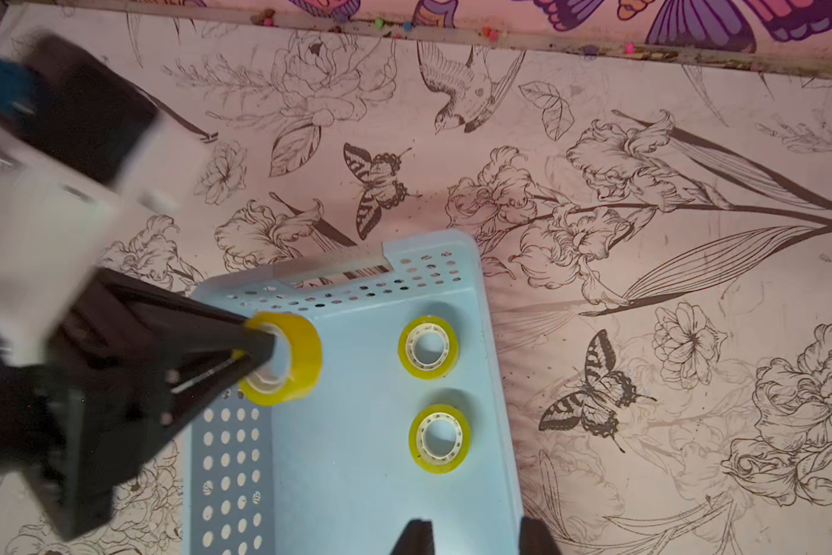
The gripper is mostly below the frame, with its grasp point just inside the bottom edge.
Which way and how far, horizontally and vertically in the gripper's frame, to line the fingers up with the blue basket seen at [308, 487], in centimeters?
The alignment correction needed for the blue basket seen at [308, 487] in the tool frame is 13.9 cm to the left and 17.6 cm down.
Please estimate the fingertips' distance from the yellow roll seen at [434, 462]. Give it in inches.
About 8.7 in from the yellow roll seen at [434, 462].
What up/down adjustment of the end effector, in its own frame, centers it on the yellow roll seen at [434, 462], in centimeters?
The gripper's vertical error to the yellow roll seen at [434, 462], expressed in its own frame, is 14.1 cm down.
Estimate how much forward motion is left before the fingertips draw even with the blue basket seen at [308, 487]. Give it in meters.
Around 0.173 m forward.
